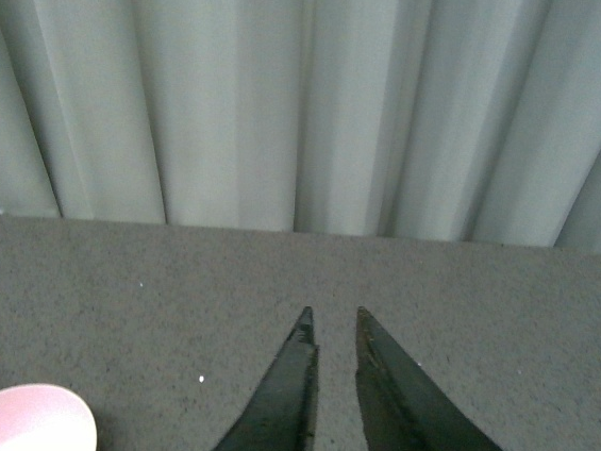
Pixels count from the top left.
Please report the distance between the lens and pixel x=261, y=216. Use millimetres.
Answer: 573
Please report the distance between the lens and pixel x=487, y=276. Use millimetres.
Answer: 526
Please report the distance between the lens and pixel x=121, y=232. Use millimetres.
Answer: 562
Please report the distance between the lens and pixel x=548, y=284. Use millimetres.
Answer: 518
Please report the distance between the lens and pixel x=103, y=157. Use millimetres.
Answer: 511
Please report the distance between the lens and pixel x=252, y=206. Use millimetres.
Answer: 560
